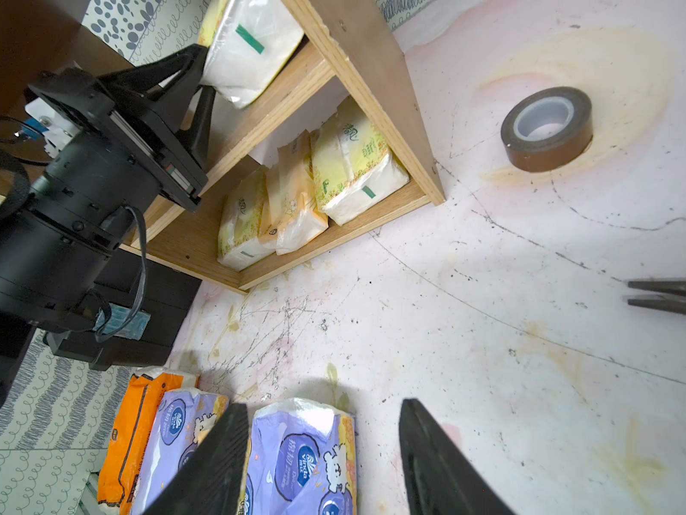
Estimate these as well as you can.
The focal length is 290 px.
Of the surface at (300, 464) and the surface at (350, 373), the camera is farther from the surface at (350, 373).
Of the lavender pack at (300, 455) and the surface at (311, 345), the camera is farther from the surface at (311, 345).
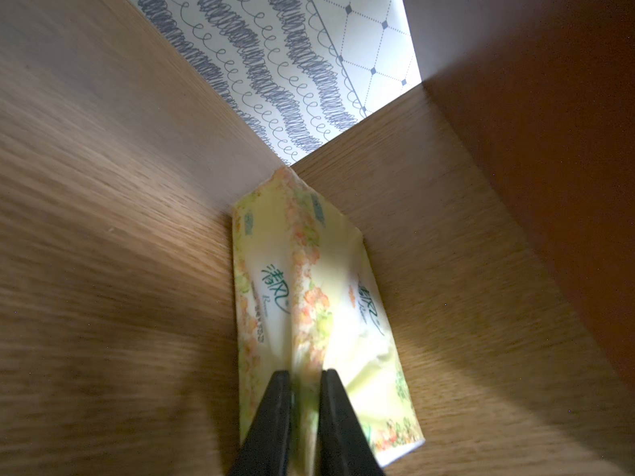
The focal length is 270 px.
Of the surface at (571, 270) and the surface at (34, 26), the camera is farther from the surface at (571, 270).
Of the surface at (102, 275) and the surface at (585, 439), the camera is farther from the surface at (585, 439).
